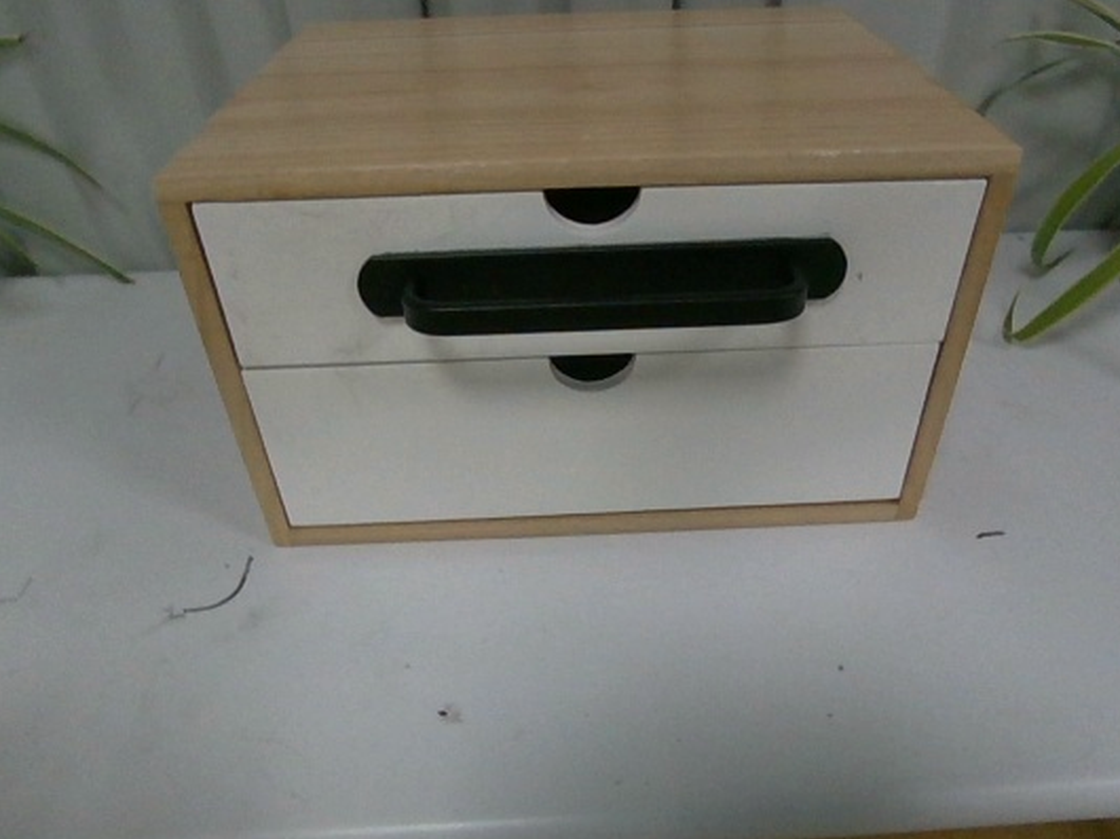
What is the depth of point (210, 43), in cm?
57.9
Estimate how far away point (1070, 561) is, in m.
0.436
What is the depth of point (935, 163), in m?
0.335
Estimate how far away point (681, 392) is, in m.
0.368
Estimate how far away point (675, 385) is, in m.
0.365
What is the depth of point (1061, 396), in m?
0.551
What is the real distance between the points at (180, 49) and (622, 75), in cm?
32.1
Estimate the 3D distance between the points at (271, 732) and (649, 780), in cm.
16.6
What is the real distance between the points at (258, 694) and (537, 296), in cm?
22.0
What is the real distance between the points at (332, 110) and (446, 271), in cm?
15.5
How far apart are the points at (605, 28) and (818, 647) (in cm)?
39.8
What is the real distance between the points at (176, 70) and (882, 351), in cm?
51.9
